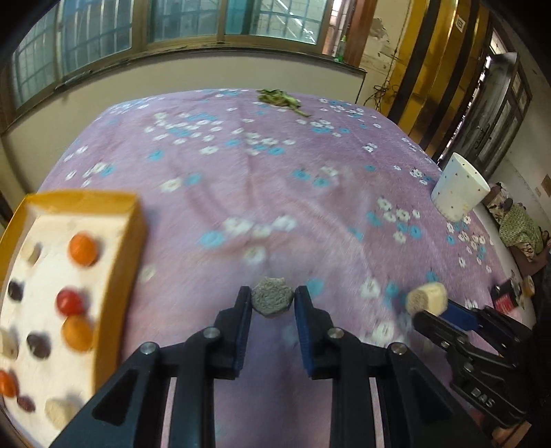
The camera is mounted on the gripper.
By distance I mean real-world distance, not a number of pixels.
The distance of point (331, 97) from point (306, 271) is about 135 centimeters.
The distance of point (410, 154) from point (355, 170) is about 25 centimeters.
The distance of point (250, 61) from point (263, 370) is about 128 centimeters.
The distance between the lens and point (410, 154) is 41 centimeters.
